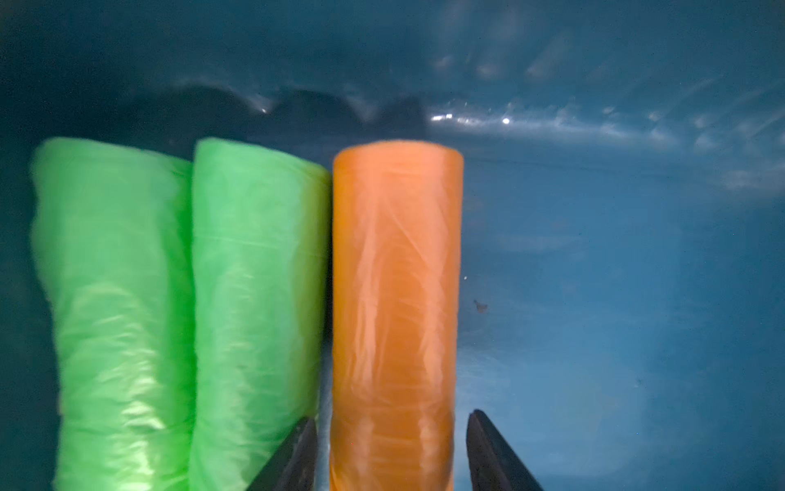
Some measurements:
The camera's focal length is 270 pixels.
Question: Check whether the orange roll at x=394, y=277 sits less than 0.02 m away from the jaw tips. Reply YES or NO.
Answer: NO

